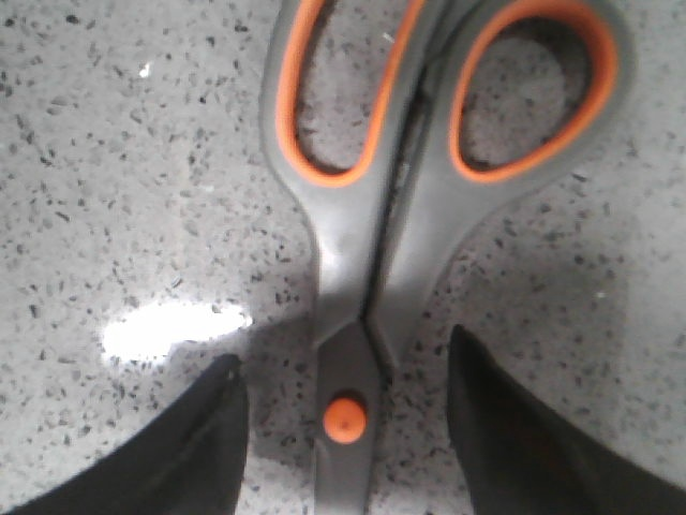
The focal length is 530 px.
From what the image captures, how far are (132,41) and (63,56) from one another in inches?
0.68

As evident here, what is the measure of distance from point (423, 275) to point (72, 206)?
0.287ft

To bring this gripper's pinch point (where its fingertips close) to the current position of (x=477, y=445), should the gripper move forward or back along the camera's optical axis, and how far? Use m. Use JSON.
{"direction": "back", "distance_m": 0.019}

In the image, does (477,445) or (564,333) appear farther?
(564,333)

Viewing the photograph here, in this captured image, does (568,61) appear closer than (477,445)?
No

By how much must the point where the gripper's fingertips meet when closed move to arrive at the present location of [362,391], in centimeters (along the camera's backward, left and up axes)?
(-0.8, -0.2, -0.2)

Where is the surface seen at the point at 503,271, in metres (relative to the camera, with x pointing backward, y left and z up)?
(-0.128, -0.039, -0.007)

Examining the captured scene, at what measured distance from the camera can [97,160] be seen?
13.0cm

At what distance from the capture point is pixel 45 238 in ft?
0.43

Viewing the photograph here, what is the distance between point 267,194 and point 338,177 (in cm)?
2.0

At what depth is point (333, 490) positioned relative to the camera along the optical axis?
0.13 metres

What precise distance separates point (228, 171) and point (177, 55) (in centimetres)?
3.0

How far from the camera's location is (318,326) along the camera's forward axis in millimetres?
125

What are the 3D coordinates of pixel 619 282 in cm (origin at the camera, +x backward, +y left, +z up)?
(-12.7, -6.6, -0.9)

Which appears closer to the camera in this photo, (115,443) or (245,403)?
(245,403)

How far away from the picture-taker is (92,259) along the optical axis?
13.2cm

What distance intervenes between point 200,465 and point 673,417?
0.11 m

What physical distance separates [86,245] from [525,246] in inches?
4.23

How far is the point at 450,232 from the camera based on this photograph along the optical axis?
121 mm

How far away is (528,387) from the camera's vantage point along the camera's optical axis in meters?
0.13

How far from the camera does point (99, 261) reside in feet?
0.43

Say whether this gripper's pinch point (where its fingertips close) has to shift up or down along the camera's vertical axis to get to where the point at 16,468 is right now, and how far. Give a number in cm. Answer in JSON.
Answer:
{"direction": "down", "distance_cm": 2.5}

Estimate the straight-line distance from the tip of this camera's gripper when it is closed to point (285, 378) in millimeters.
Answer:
23

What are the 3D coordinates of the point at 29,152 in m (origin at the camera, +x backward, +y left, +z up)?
(-0.130, 0.076, 0.023)

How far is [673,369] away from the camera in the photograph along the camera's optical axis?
0.419 ft
